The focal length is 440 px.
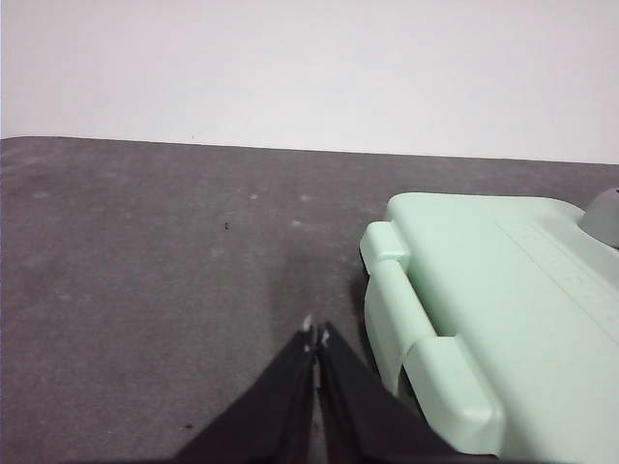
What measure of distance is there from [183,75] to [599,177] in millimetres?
670

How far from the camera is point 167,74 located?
0.64 meters

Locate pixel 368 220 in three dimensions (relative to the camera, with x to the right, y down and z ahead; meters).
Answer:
(0.059, -0.013, 0.506)

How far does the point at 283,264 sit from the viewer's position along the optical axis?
40.8 cm

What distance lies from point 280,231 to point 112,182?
0.23m

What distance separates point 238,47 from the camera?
2.083ft

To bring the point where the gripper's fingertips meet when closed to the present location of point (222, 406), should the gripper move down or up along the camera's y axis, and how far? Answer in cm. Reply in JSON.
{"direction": "down", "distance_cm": 7.5}

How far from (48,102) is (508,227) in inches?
25.35

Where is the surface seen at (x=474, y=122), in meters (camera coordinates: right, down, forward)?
(0.263, -0.184, 0.736)

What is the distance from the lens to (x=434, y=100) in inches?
27.90

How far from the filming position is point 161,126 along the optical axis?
67.4 cm

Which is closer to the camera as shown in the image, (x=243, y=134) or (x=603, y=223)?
(x=603, y=223)

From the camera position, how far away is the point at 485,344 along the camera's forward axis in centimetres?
20.6

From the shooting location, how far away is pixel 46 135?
0.66 meters

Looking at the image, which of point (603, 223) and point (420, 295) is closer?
point (420, 295)

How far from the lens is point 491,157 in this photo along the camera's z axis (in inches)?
30.33

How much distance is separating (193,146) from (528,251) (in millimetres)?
537

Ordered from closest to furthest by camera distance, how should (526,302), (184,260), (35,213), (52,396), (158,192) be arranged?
(526,302)
(52,396)
(184,260)
(35,213)
(158,192)

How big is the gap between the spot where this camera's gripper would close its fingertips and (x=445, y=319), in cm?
13.0

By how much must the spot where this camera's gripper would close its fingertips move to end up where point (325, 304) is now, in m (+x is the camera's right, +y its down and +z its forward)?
(0.006, 0.029, 0.239)

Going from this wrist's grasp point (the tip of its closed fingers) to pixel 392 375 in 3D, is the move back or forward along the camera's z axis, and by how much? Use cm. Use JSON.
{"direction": "forward", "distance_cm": 12.1}

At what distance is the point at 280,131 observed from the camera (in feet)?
2.31

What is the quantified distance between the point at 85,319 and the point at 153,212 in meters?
0.18

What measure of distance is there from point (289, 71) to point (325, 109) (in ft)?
0.26

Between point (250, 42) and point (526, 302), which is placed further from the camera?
point (250, 42)

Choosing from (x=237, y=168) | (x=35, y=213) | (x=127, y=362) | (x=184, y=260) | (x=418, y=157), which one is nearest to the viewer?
(x=127, y=362)

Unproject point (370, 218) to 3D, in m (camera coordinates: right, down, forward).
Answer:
(0.063, -0.016, 0.512)
